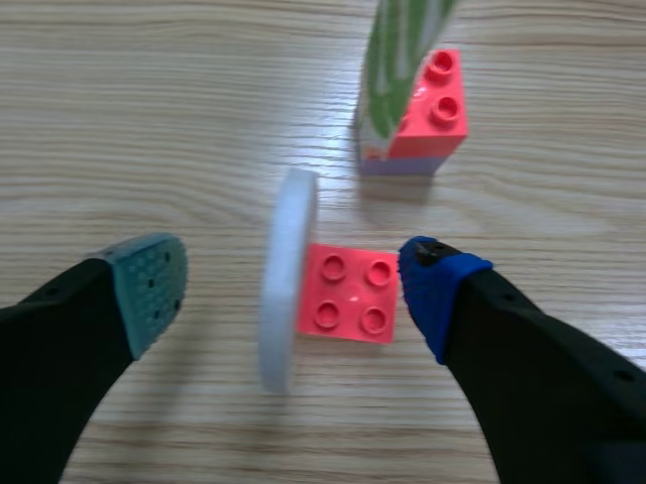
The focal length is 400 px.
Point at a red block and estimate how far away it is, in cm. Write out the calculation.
Position in the image: (348, 299)
Opposite edges: (344, 337), (355, 249)
Span in the image = √((355 − 344)² + (337 − 249)²) = 89 px
True span ≈ 3.2 cm
Distance from the camera = focal length × true span ÷ span in the image = 400 × 3.2 ÷ 89 = 14.4 cm
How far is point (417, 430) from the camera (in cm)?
15.4
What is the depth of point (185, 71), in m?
0.18
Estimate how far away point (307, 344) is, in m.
0.16
